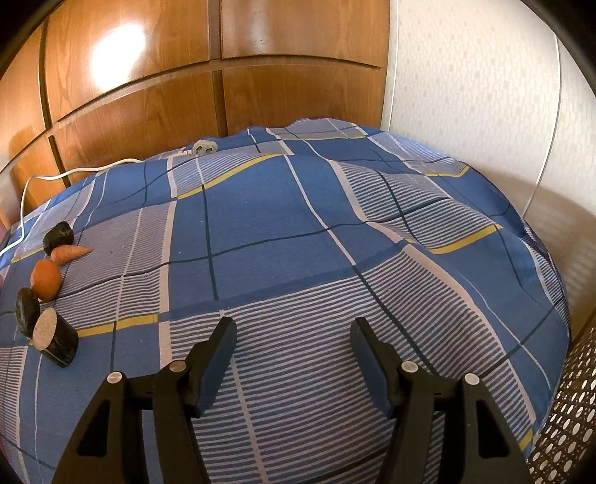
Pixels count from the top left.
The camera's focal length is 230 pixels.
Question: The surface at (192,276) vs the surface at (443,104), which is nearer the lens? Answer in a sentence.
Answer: It's the surface at (192,276).

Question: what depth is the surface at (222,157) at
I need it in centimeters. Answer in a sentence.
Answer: I'd estimate 23.6 centimeters.

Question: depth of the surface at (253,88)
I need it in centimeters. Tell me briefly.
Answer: Depth: 35.3 centimeters.

